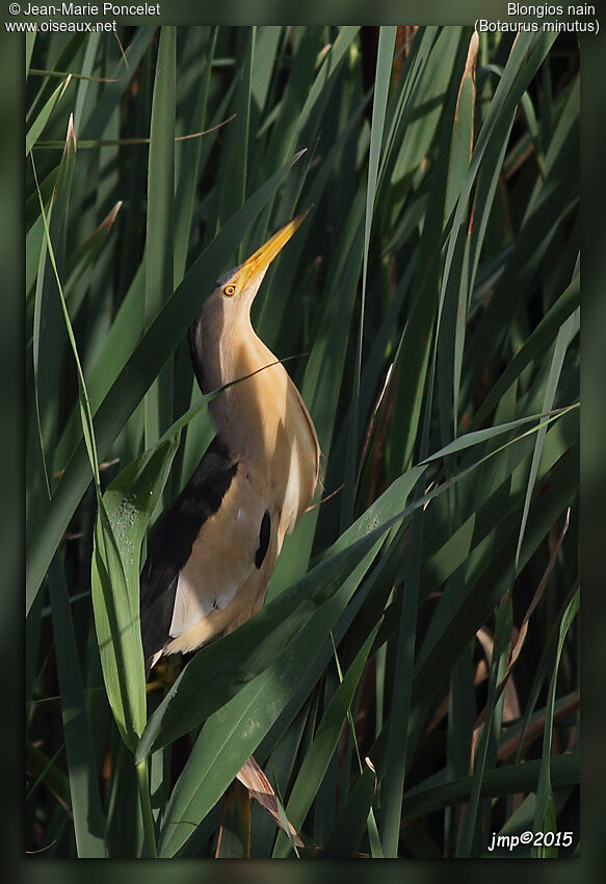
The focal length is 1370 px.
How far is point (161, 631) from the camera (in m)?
0.725
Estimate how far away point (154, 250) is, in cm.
72.5
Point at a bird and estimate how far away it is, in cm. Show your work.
Pixel: (231, 475)
Edges: (193, 650), (289, 222)
Span in the image = √((289 - 193)² + (650 - 222)²) = 439 px
Actual span ≈ 23.5 cm
Distance = focal length × actual span / span in the image = 1370 × 23.5 / 439 = 73.3 cm
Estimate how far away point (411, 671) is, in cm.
71.4
